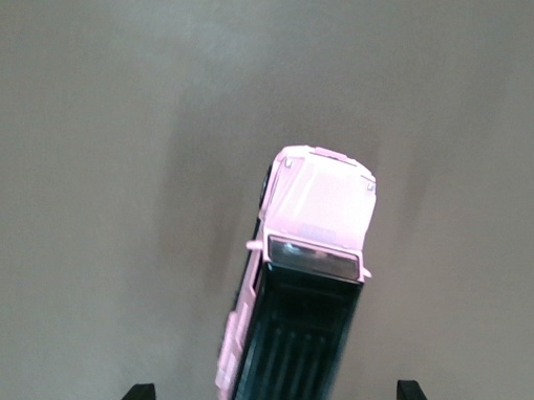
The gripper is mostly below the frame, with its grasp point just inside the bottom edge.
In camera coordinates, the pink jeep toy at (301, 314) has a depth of 17 centimetres.
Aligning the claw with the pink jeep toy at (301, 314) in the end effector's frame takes 1 centimetre to the right and 3 centimetres up.
